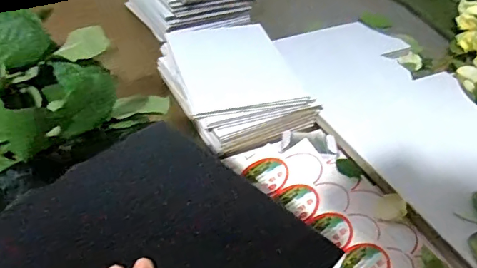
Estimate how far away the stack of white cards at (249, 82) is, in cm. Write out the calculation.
Edges: (177, 30), (257, 146)
Actual size ≈ 20.5 cm
Size in pixels = sqrt((257 - 177)^2 + (146 - 30)^2) = 141 px
Focal length ≈ 460 px
Distance from the camera = focal length * actual size / size in pixels = 460 * 20.5 / 141 = 66.9 cm
